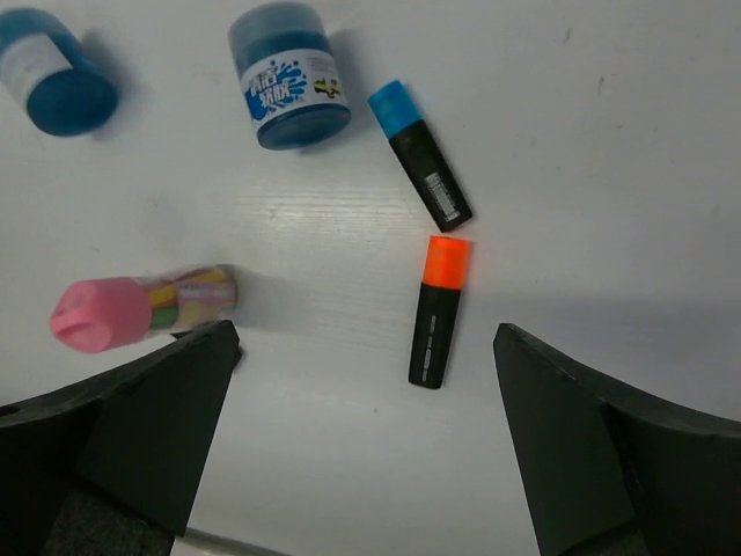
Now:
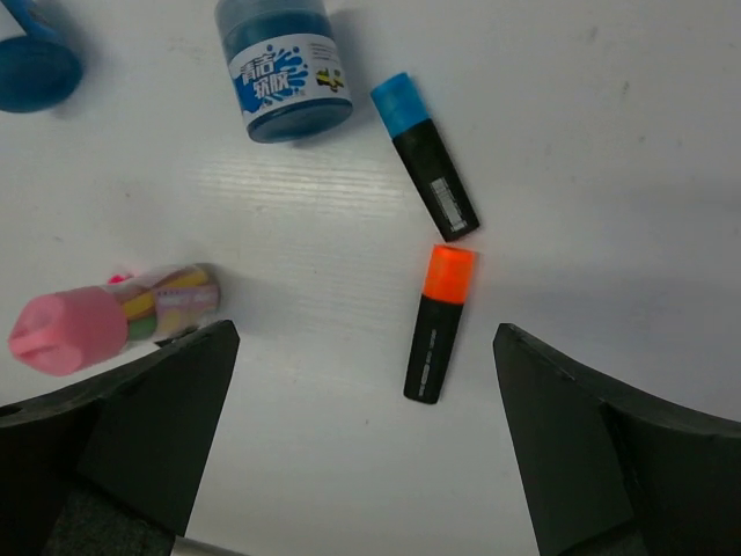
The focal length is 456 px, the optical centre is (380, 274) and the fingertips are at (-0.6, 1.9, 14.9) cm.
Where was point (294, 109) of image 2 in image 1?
[295, 114]
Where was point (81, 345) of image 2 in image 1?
[111, 326]
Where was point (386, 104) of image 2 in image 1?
[382, 109]
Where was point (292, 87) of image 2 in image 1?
[292, 95]
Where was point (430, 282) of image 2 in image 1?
[428, 270]
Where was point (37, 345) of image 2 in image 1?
[75, 322]
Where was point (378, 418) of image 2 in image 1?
[385, 406]
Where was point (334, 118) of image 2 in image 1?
[333, 124]
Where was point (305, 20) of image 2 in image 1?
[304, 37]
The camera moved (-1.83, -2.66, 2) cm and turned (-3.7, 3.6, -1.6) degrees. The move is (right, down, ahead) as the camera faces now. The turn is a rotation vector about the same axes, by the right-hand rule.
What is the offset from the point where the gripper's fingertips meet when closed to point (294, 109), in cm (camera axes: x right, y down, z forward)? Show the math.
Match in image 1: (295, 114)
Lens distortion: small
Without the rotation = (295, 114) rotated by (3.7, -3.6, 1.6) degrees = (267, 75)
Disparity in y = 75 - 109 = -34 px
Pixels from centre = 75 - 274 = -199 px
Depth = (focal length * move down - pixels from centre * move ahead) / disparity = (456 * (-2.66) - (-199) * 2) / (-34) = (-1212.96 - (-398)) / (-34) = -814.96 / (-34) = 24.0 cm
Right of the camera = (x - centre x) * depth / focal length = (294 - 380) * 24.0 / 456 = -4.5 cm
Down from the camera = (y - centre y) * depth / focal length = (109 - 274) * 24.0 / 456 = -8.7 cm
Offset = (right, down, depth) - fingertips = (-4.5, -8.7, 24.0) - (-0.6, 1.9, 14.9) = (-3.9, -10.6, 9.1) cm
Between the fingers? no
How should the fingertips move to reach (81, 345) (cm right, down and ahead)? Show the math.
Match in image 1: (111, 326)
Lens distortion: small
Without the rotation = (111, 326) rotated by (3.7, -3.6, 1.6) degrees = (71, 290)
Disparity in y = 290 - 345 = -55 px
Pixels from centre = 290 - 274 = 16 px
Depth = (focal length * move down - pixels from centre * move ahead) / disparity = (456 * (-2.66) - 16 * 2) / (-55) = (-1212.96 - 32) / (-55) = -1244.96 / (-55) = 22.6 cm
Right of the camera ≈ -15.1 cm
Down from the camera ≈ 3.6 cm
Offset = (right, down, depth) - fingertips = (-15.1, 3.6, 22.6) - (-0.6, 1.9, 14.9) = (-14.5, 1.7, 7.7) cm
Between the fingers? no
